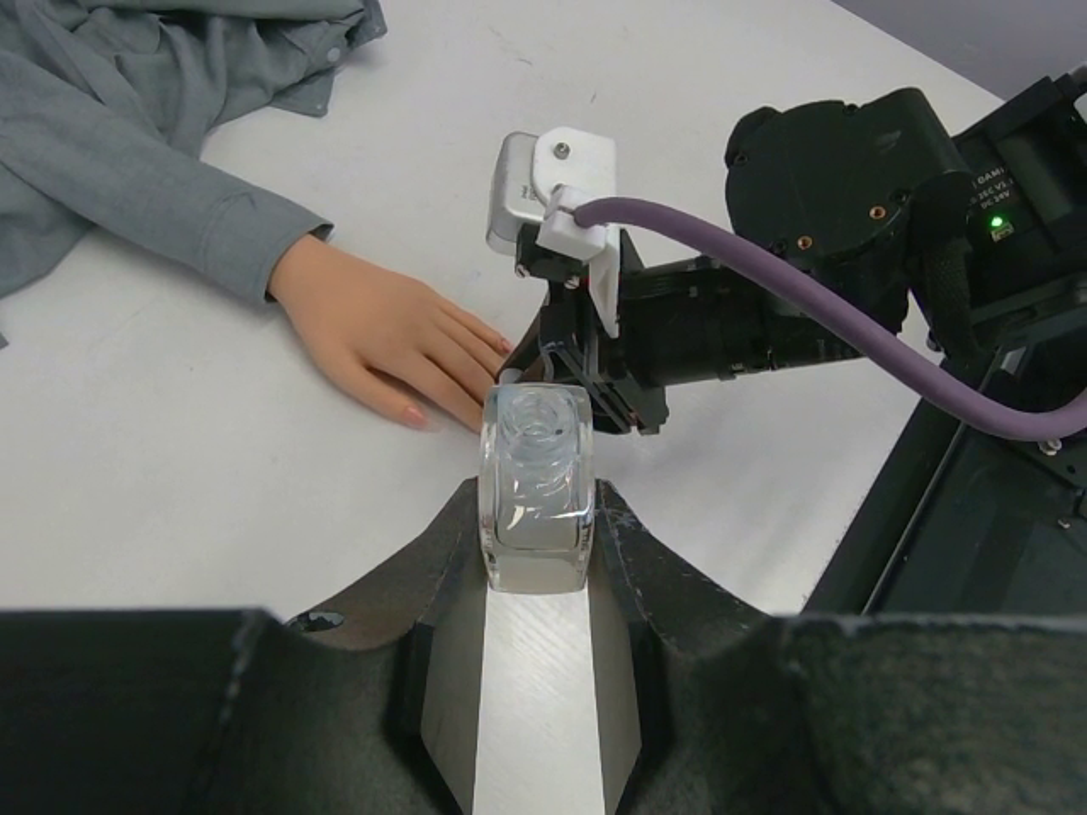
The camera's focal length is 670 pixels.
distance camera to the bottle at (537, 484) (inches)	5
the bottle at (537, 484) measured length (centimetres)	4
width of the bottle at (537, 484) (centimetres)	2
